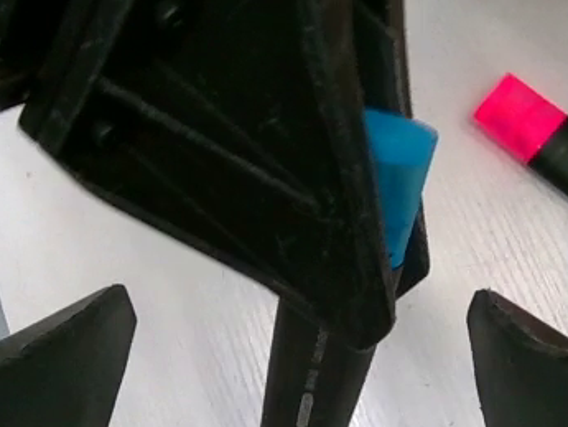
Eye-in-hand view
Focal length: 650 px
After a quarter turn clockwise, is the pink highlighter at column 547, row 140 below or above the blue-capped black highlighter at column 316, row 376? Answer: below
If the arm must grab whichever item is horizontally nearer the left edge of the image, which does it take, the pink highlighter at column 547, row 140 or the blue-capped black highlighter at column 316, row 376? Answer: the blue-capped black highlighter
